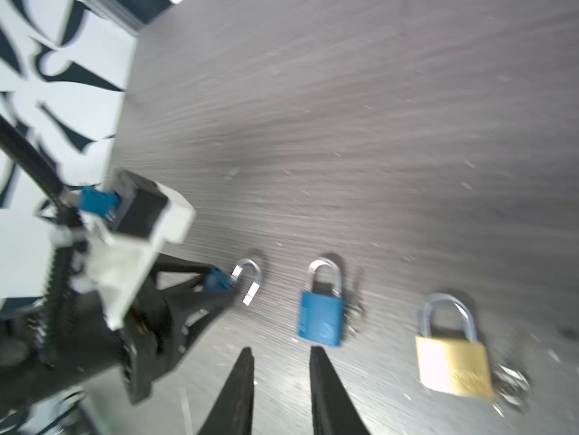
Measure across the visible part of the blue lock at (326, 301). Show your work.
Physical span ≈ 3.5 cm
Endpoints: (301, 299), (343, 303)
Span in the image = √((343 - 301)² + (303 - 299)²) = 42 px
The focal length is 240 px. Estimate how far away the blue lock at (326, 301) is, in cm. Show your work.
Distance = focal length × physical span / span in the image = 240 × 3.5 / 42 = 20.0 cm
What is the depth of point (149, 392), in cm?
18.0
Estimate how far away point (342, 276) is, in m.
0.204
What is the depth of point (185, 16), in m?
0.464
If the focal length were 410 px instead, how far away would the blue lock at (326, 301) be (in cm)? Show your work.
Distance = focal length × physical span / span in the image = 410 × 3.5 / 42 = 34.2 cm
